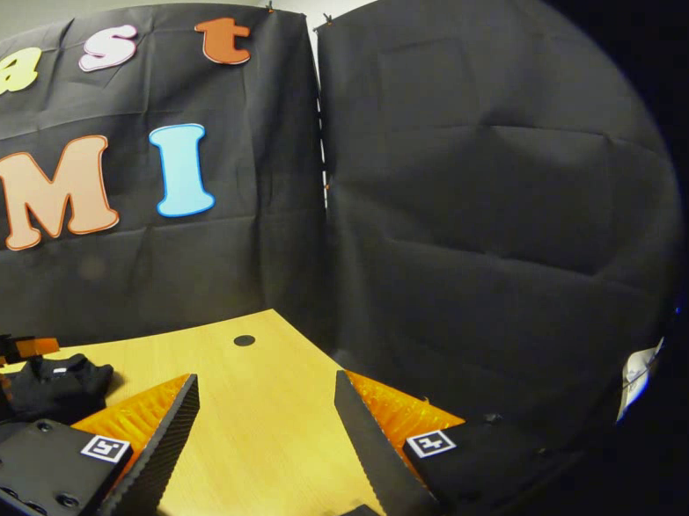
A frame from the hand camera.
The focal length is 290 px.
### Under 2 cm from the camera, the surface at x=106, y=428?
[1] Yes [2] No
[2]

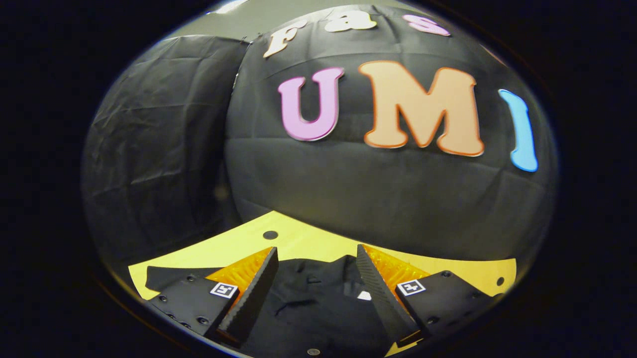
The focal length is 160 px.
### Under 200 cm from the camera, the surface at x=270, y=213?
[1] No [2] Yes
[2]

